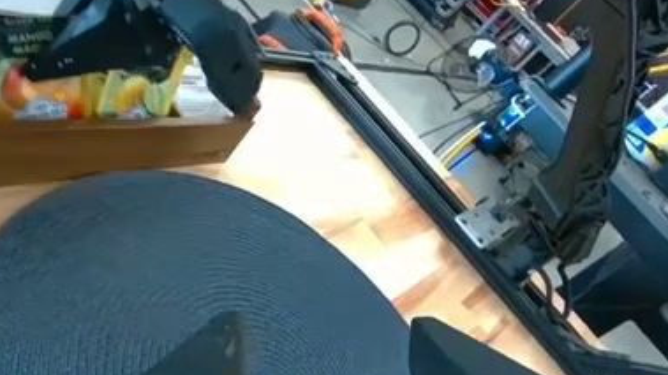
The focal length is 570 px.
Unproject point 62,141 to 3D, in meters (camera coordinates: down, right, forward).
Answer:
(-0.028, -0.166, 0.339)

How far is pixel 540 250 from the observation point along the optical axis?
68.3 cm

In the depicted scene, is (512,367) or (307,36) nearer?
(512,367)

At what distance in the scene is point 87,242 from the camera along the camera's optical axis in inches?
13.30

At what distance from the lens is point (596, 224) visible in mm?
654

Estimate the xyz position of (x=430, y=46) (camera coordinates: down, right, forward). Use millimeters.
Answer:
(-1198, 815, 5124)

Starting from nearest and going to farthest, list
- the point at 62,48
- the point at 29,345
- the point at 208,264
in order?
the point at 29,345, the point at 62,48, the point at 208,264

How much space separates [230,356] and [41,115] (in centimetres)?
29.1

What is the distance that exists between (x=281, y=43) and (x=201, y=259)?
1.47m

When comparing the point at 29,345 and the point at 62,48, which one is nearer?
the point at 29,345

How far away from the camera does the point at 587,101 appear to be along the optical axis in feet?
1.86

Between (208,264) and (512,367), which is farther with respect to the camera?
(208,264)

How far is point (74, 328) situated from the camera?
0.29m

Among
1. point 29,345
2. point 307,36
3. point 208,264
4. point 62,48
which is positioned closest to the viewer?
point 29,345

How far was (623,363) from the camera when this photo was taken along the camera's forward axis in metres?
0.64

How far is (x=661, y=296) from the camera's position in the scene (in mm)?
935

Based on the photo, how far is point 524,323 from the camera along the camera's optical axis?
2.235 feet

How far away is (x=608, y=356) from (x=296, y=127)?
1.423ft

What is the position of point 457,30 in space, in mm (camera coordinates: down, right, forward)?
(-1351, 1055, 5219)

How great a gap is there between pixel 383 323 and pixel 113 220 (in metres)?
0.24

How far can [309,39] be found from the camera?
5.731 ft

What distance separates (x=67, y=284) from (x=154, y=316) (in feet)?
0.18

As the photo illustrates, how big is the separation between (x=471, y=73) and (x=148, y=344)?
196.83 inches
